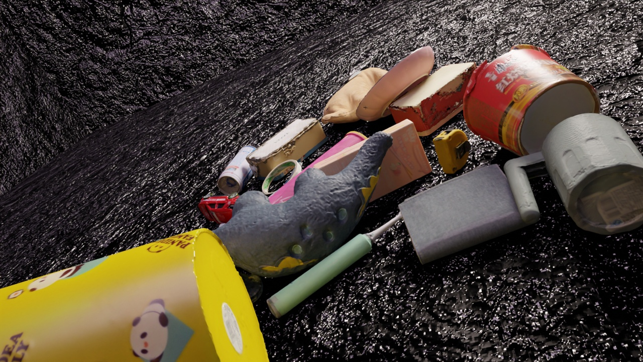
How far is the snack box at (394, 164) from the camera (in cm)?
68.0
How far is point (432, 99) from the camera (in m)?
0.801
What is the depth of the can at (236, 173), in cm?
98.4
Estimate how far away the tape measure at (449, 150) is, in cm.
65.1
